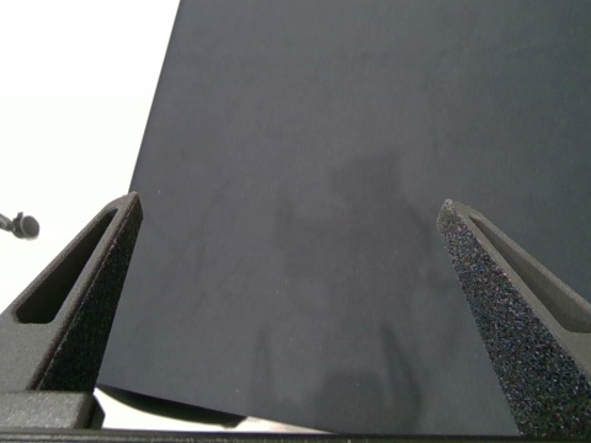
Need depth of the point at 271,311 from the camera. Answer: 34.6 centimeters
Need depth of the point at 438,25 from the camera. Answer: 40.3 centimeters
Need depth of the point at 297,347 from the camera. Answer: 33.4 centimeters
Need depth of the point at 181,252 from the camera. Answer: 37.5 centimeters
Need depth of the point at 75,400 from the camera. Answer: 5.9 centimeters
